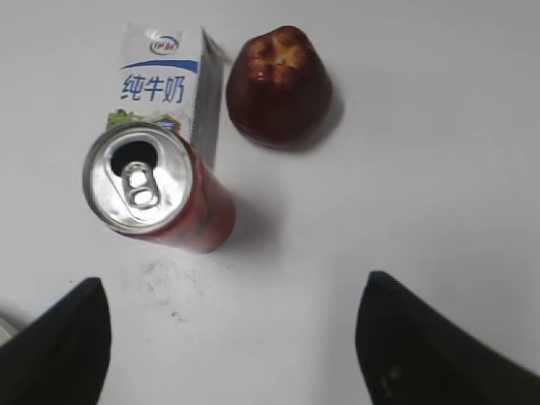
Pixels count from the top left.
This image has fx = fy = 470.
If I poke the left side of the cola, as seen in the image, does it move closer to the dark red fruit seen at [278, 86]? Yes.
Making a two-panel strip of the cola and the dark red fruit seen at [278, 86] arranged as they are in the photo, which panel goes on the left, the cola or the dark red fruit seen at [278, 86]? The cola.
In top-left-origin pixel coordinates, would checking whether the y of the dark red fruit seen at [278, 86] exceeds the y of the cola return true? No.
